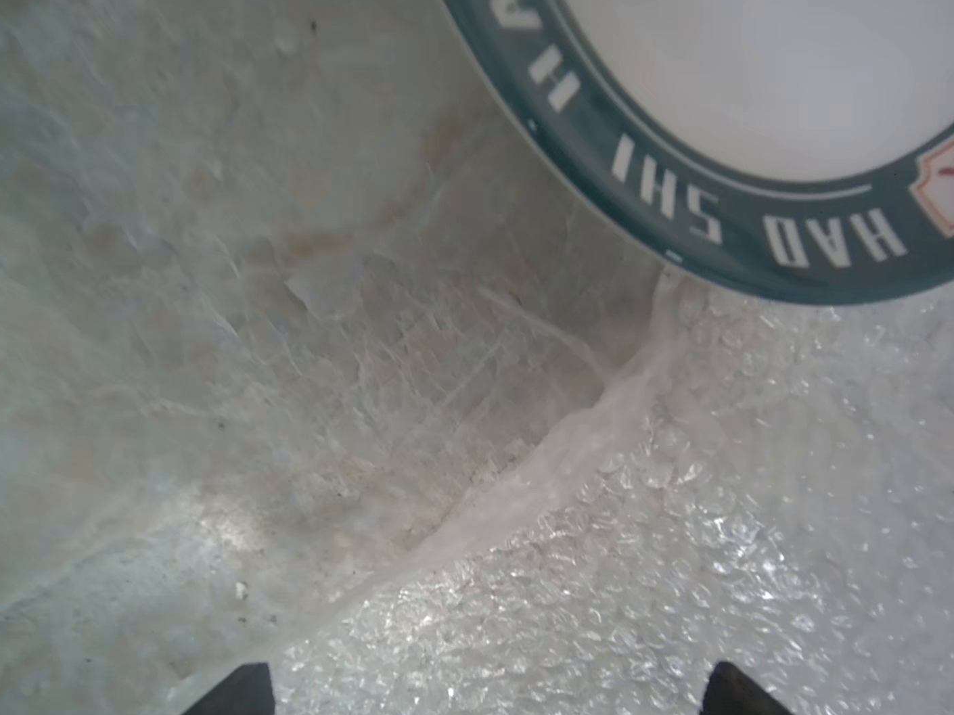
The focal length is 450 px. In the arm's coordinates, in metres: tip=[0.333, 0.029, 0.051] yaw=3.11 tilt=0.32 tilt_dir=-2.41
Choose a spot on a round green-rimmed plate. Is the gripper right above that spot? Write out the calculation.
Round green-rimmed plate: at (827, 149)
Where the gripper would land: (466, 561)
Gap right in the image ~ 0.089 m
Gap up in the image ~ 0.101 m
Image right, in the arm's axes = (cos(yaw), sin(yaw)) = (cos(3.11), sin(3.11)) = (-1.000, 0.032)
Image up, in the arm's axes = (-sin(yaw), cos(yaw)) = (-0.032, -1.000)
Move = gap right * image right + gap up * image up = 0.089 * (-1.000, 0.032) + 0.101 * (-0.032, -1.000) = (-0.092, -0.098) m
New position = tip + move = (0.333, 0.029) + (-0.092, -0.098) = (0.241, -0.069) m
Length of the move = sqrt((-0.092)**2 + (-0.098)**2) = 0.134 m
Lined up (within 0.02 m)? 0.134 >= 0.02, so no
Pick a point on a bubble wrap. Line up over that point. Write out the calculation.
Bubble wrap: at (845, 498)
Where the gripper would land: (466, 561)
Gap right in the image ~ 0.129 m
Gap up in the image ~ 0.005 m
Image right, in the arm's axes = (cos(yaw), sin(yaw)) = (cos(3.11), sin(3.11)) = (-1.000, 0.032)
Image up, in the arm's axes = (-sin(yaw), cos(yaw)) = (-0.032, -1.000)
Move = gap right * image right + gap up * image up = 0.129 * (-1.000, 0.032) + 0.005 * (-0.032, -1.000) = (-0.129, -0.001) m
New position = tip + move = (0.333, 0.029) + (-0.129, -0.001) = (0.204, 0.028) m
Length of the move = sqrt((-0.129)**2 + (-0.001)**2) = 0.129 m
Lined up before moving (within 0.02 m)? 0.129 >= 0.02, so no
